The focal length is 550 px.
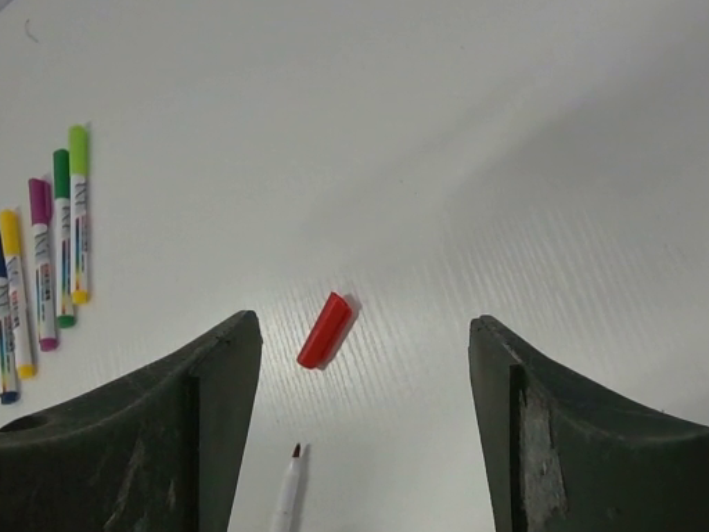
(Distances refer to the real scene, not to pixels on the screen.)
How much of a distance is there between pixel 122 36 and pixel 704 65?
0.408m

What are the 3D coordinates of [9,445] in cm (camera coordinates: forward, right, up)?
(6.4, -3.9, -2.0)

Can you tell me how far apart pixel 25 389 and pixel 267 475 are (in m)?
0.223

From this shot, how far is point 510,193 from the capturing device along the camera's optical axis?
0.859 feet

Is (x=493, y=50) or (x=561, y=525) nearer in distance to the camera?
(x=561, y=525)

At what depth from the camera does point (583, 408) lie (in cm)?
7.9

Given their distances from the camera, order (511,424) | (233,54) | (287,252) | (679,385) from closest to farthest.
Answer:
1. (511,424)
2. (679,385)
3. (287,252)
4. (233,54)

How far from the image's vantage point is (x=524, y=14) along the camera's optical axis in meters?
0.277

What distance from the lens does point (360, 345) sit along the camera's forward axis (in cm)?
28.5

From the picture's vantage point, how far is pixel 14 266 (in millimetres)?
435

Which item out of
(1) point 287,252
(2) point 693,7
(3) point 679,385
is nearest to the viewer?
(3) point 679,385

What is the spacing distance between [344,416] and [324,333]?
4.4cm

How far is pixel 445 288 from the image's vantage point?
0.880 feet

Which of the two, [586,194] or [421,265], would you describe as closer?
[586,194]

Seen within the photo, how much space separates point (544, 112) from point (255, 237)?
0.178m

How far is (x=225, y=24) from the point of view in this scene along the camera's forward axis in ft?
1.258

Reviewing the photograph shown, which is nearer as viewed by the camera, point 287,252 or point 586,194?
point 586,194

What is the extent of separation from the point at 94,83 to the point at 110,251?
0.148 meters

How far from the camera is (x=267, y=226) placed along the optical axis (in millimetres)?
329

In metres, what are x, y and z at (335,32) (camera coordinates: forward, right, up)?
(0.334, -0.011, 0.144)

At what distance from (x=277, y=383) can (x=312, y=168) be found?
0.409 ft

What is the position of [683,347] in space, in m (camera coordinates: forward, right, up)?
(0.214, 0.134, -0.033)

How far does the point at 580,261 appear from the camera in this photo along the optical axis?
0.240 m
